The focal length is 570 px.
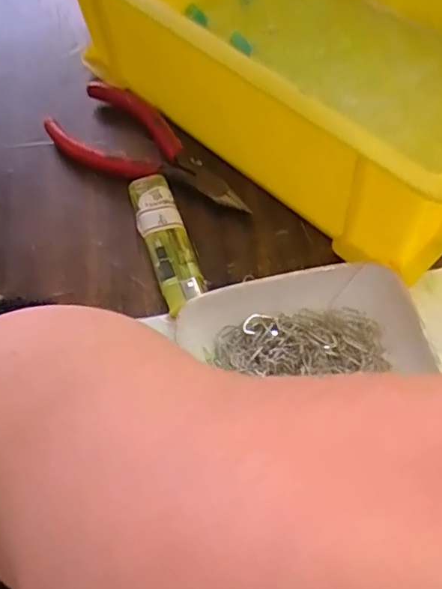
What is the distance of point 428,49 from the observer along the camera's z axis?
0.329m

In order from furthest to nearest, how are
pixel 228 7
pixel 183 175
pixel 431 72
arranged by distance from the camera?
pixel 228 7, pixel 431 72, pixel 183 175

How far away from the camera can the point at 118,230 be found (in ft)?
0.950

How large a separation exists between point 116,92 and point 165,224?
96mm

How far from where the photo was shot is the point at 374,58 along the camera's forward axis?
320 millimetres

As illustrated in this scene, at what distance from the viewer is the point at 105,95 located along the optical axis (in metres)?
0.329

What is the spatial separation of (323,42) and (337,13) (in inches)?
0.95

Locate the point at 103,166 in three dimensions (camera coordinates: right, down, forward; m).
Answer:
(-0.060, -0.065, 0.299)

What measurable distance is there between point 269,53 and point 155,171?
0.364ft

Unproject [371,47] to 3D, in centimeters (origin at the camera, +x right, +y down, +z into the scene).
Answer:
(8.5, -13.9, 32.5)

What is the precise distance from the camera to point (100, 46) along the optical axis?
32.5cm

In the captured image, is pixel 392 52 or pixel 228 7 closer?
pixel 392 52

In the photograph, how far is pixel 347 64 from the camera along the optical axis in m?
0.325

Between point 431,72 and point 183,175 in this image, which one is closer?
point 183,175

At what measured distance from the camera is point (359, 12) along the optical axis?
34.3 centimetres

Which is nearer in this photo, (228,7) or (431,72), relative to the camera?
(431,72)

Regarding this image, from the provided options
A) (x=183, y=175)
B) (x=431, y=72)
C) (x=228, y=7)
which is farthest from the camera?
(x=228, y=7)

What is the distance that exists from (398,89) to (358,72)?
0.027m

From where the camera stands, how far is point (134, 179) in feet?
0.948

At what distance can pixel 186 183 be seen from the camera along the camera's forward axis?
289 mm

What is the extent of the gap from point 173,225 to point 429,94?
0.160m

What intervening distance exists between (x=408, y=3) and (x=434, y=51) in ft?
0.401

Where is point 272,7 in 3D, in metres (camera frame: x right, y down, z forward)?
(0.031, -0.173, 0.353)
